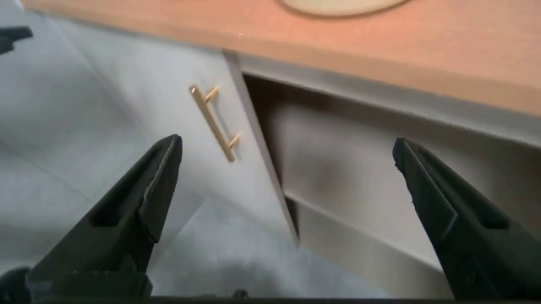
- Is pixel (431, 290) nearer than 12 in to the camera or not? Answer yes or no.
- no
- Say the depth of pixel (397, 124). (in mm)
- approx. 581 mm
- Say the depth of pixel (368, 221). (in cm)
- approx. 50 cm
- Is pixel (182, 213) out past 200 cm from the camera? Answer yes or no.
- no
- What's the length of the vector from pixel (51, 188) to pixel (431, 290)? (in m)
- approx. 0.92 m
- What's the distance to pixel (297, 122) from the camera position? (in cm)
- approx. 66 cm
